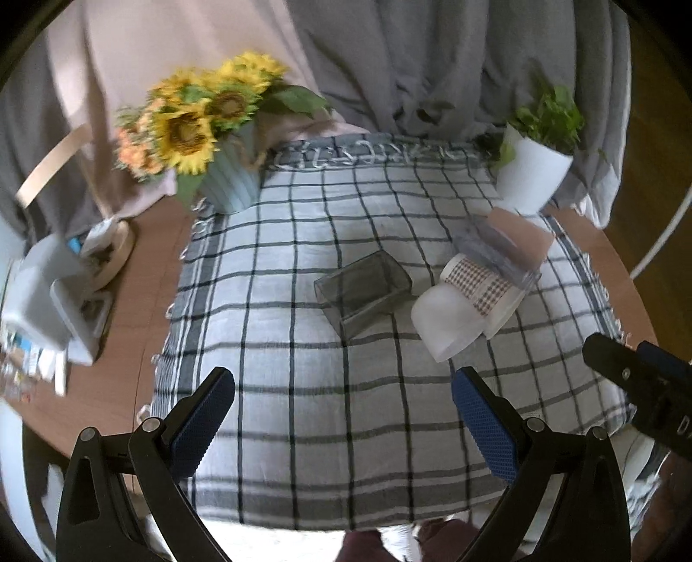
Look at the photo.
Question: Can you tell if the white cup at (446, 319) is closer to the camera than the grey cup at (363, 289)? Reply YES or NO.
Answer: YES

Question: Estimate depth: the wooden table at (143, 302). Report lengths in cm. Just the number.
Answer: 34.3

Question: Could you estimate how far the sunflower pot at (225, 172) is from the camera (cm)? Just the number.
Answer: 34.8

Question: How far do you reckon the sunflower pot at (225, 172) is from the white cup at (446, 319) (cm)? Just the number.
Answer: 36.4

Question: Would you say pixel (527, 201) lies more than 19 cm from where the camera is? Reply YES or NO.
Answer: YES

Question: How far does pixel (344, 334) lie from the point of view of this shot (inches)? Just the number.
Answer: 11.8

